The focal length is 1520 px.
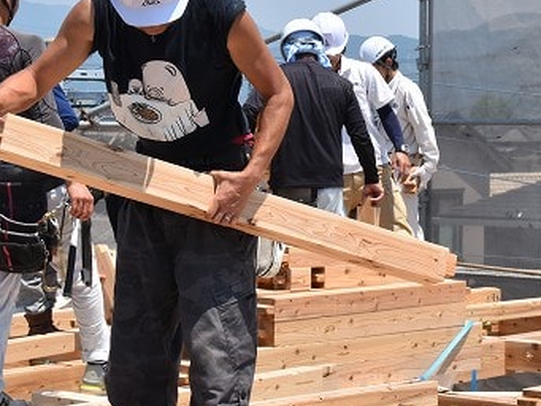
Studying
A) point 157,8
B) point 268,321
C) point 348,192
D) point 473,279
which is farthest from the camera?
point 473,279

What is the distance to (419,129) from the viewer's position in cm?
1035

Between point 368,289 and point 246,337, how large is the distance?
3.43 meters

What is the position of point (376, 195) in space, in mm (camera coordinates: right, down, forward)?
(545, -36, 7844)

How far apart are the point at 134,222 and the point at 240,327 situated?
420 mm

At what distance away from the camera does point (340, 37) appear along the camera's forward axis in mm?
8996

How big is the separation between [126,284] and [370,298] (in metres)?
3.34

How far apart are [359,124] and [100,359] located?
2421 mm

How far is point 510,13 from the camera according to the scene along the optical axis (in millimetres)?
13102

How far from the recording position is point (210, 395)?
405 centimetres

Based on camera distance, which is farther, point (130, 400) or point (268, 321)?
point (268, 321)

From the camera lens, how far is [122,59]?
159 inches

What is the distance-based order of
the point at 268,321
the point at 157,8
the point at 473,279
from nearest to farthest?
the point at 157,8
the point at 268,321
the point at 473,279

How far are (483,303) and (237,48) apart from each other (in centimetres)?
512

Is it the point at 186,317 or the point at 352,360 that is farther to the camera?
the point at 352,360

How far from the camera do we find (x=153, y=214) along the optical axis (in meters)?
4.18

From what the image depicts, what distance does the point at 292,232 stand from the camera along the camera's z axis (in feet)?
13.8

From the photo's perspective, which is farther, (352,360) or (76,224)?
(352,360)

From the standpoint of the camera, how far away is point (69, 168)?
3893mm

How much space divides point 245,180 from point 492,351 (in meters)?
3.98

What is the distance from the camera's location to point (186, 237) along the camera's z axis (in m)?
4.12

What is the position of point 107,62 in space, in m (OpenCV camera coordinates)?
(-0.44, -0.37, 4.06)

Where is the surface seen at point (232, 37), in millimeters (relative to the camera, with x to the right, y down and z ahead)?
(-100, -433, 3987)
